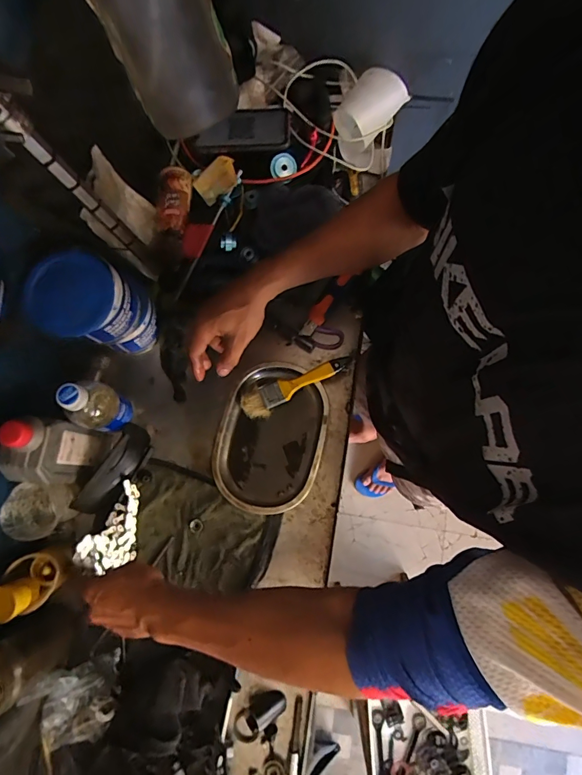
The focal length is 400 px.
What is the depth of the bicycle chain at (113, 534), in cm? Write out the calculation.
Edge pixels: (136, 484), (75, 566)
Physical span across the line of sight ≈ 14.3 cm
Span in pixels = √((136 − 75)² + (566 − 484)²) = 102 px
Distance = focal length × physical span / span in pixels = 400 × 14.3 / 102 = 56.1 cm
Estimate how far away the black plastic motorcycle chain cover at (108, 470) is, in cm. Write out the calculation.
Edge pixels: (145, 428), (86, 513)
Physical span across the line of sight ≈ 15.1 cm
Span in pixels = √((145 − 86)² + (513 − 428)²) = 103 px
Distance = focal length × physical span / span in pixels = 400 × 15.1 / 103 = 58.6 cm
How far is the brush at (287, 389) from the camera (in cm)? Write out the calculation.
Edge pixels: (247, 417), (348, 356)
Physical span across the line of sight ≈ 17.8 cm
Span in pixels = √((348 − 247)² + (417 − 356)²) = 118 px
Distance = focal length × physical span / span in pixels = 400 × 17.8 / 118 = 60.3 cm
